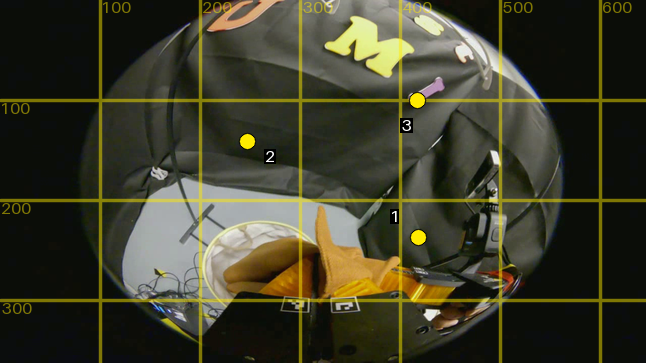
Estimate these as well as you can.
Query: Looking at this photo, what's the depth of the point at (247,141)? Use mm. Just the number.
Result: 618
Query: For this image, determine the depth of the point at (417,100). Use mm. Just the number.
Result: 572
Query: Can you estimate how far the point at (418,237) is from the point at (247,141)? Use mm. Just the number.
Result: 1071
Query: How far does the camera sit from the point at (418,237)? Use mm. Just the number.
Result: 815
